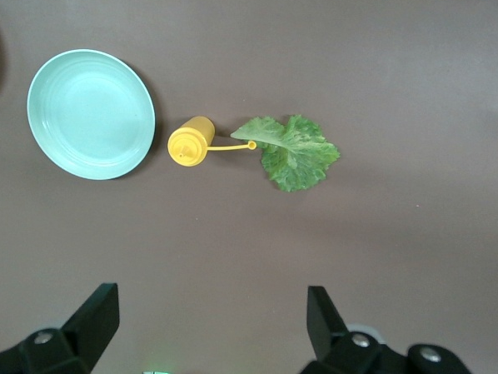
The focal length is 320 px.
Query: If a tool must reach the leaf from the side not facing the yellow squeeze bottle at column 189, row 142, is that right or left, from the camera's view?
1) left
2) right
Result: 2)
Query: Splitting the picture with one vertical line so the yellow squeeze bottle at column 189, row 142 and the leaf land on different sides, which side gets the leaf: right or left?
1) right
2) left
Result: 1)
